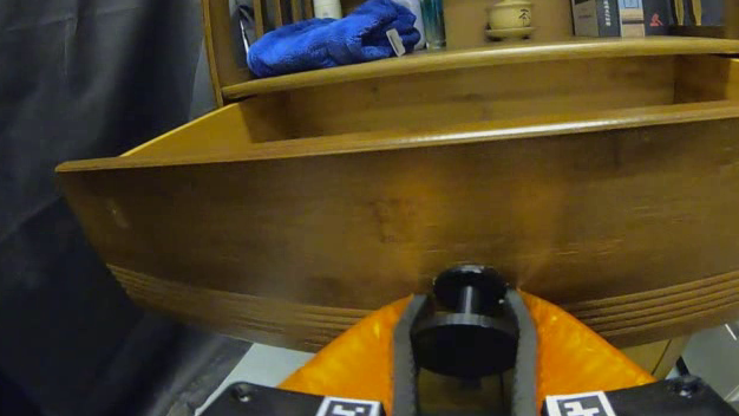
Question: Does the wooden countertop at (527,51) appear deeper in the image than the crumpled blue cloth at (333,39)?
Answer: No

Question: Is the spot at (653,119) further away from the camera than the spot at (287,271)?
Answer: No

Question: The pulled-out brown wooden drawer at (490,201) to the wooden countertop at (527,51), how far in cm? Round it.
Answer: Roughly 22 cm.

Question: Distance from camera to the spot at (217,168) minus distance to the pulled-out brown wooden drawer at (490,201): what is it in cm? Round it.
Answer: I'd say 3 cm.

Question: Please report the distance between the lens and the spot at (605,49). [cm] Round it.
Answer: Roughly 26 cm.

